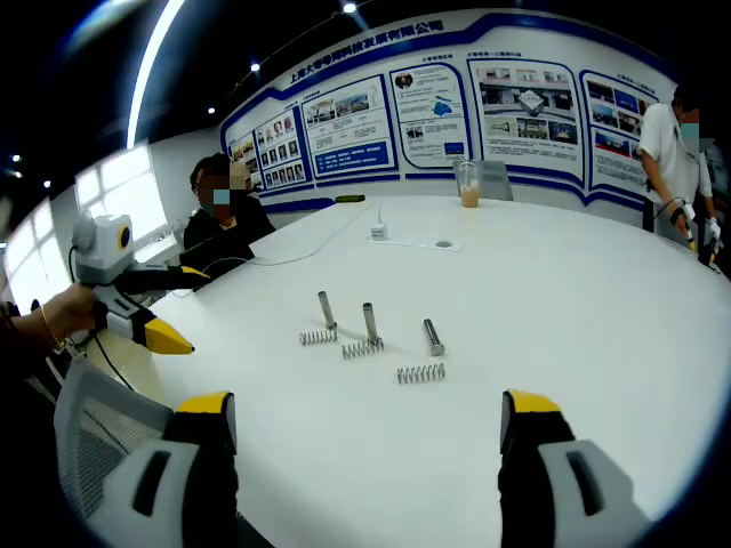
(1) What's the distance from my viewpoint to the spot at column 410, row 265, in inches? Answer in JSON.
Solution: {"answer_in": 18.8}
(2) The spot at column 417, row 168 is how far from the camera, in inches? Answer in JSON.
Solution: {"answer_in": 84.8}
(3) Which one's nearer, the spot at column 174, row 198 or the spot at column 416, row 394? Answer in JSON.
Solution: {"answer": "spot at column 416, row 394"}
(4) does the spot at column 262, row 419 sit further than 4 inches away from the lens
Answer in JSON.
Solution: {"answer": true}
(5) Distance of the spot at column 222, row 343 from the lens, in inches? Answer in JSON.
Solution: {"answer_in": 13.3}
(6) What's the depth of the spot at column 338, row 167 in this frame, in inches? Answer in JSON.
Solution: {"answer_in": 103.1}
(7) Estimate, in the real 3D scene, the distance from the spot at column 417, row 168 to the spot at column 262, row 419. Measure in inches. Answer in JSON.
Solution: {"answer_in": 94.4}
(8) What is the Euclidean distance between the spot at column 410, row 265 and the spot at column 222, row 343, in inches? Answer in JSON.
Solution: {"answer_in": 15.1}
